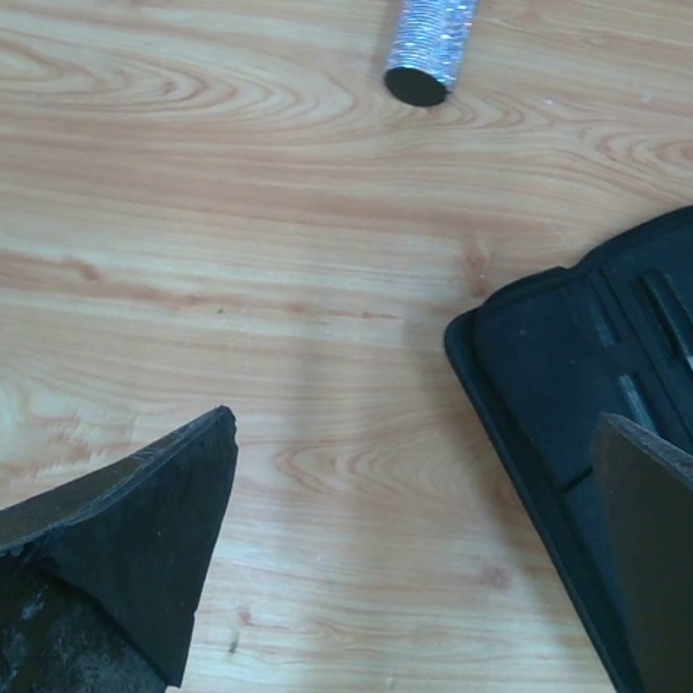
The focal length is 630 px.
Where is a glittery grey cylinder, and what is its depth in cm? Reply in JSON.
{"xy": [419, 87], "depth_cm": 34.9}
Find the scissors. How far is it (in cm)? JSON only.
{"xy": [690, 340], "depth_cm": 35.6}
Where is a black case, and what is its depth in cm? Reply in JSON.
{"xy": [563, 340], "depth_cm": 33.7}
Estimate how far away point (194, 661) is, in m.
0.31
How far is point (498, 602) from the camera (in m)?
0.33
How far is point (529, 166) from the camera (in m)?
0.37
